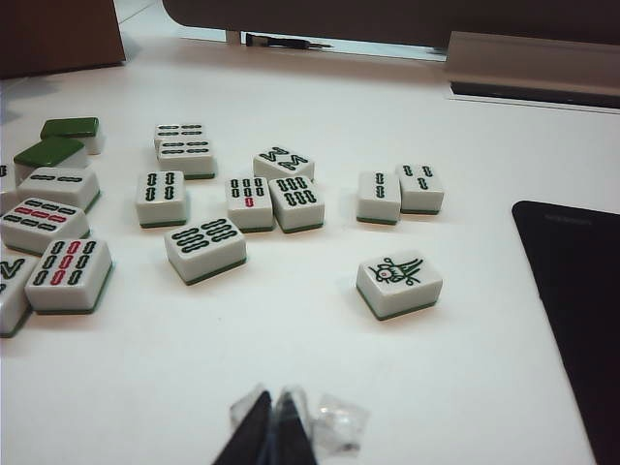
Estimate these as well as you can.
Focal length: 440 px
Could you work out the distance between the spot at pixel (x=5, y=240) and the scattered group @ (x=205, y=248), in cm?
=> 14 cm
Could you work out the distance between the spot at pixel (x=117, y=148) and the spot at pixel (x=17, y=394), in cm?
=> 26 cm
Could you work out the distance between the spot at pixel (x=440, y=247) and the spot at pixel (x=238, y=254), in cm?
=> 15 cm
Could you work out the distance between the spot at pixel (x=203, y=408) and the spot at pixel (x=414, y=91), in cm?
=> 49 cm
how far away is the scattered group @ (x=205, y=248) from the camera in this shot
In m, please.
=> 0.27 m
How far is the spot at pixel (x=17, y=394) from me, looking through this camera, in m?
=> 0.21 m
